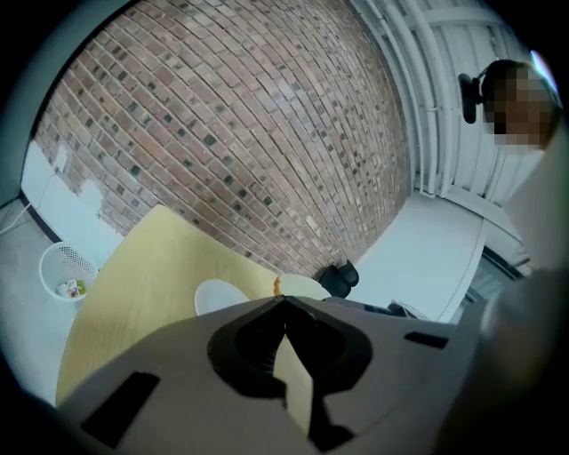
> Depth estimate for the spot at (332, 155), please. (Unit: centimetres)
73.5
> What depth does the camera see the spot at (173, 195) at, in centimetres?
48.7
> Is it the case that the spot at (346, 257) lies farther from the camera than the spot at (181, 131)?
yep
> Report the point-to-point distance between the spot at (181, 131) and the spot at (161, 260). (Unit: centimetres)
52.1
> So which is further, the spot at (161, 260) or the spot at (408, 235)?
spot at (408, 235)
